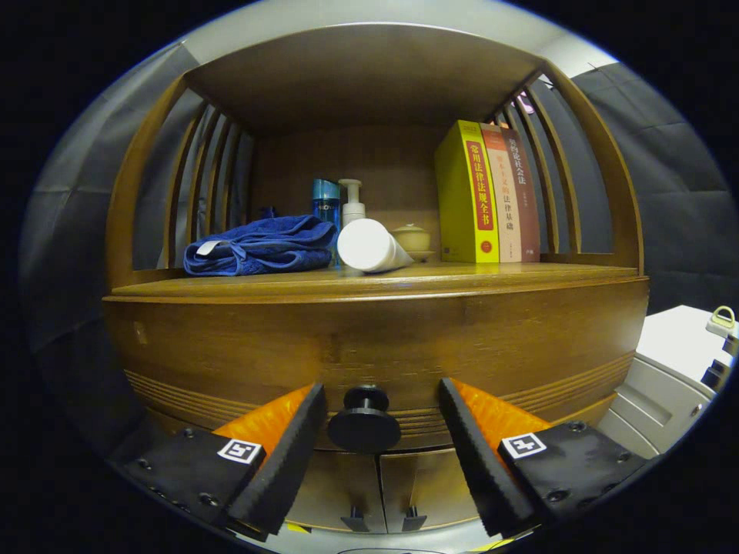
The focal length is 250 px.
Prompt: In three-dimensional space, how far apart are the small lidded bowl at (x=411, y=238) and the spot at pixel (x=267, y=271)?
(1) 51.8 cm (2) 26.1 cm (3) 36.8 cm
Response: (2)

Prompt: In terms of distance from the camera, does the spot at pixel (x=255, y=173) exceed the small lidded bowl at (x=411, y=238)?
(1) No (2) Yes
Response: (2)

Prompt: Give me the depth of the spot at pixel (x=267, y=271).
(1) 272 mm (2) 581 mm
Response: (1)

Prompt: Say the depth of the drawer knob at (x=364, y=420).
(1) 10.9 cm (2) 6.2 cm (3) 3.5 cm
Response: (1)

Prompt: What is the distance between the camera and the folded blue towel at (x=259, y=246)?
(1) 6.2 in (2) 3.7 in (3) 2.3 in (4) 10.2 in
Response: (4)

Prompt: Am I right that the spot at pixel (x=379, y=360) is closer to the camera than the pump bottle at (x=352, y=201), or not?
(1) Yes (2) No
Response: (1)

